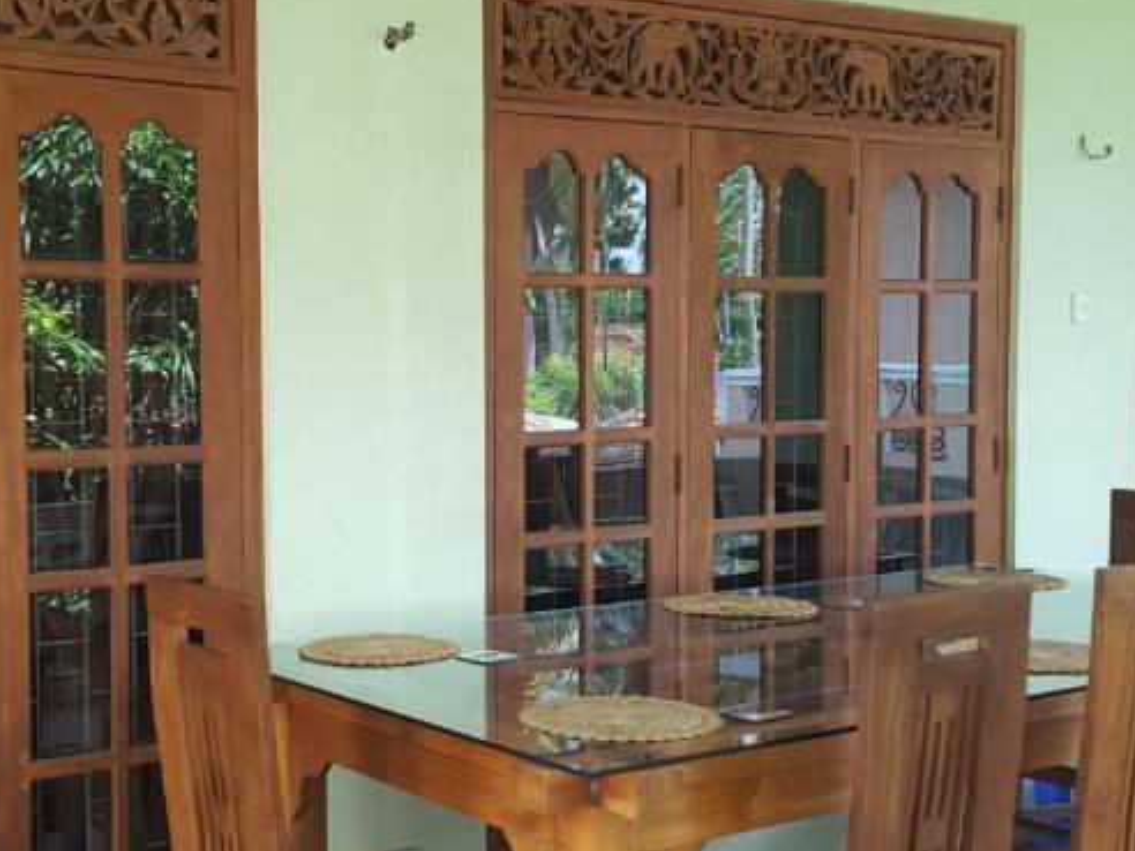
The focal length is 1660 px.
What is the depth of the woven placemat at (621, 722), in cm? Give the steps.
Endpoints: (519, 720), (722, 720)
Physical size ≈ 32.2 cm
Size in the image = 722 − 519 = 203 px
Depth = focal length × physical size ÷ size in the image = 1660 × 32.2 ÷ 203 = 263.3 cm
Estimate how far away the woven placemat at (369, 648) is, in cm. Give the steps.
Endpoints: (297, 650), (460, 650)
Physical size ≈ 31.7 cm
Size in the image = 460 − 297 = 163 px
Depth = focal length × physical size ÷ size in the image = 1660 × 31.7 ÷ 163 = 322.8 cm
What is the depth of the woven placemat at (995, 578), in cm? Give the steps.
Endpoints: (922, 574), (1067, 583)
Physical size ≈ 36.7 cm
Size in the image = √((1067 − 922)² + (583 − 574)²) = 145 px
Depth = focal length × physical size ÷ size in the image = 1660 × 36.7 ÷ 145 = 420.2 cm
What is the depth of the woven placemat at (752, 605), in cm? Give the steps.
Endpoints: (664, 605), (819, 606)
Physical size ≈ 34.5 cm
Size in the image = √((819 − 664)² + (606 − 605)²) = 155 px
Depth = focal length × physical size ÷ size in the image = 1660 × 34.5 ÷ 155 = 369.5 cm
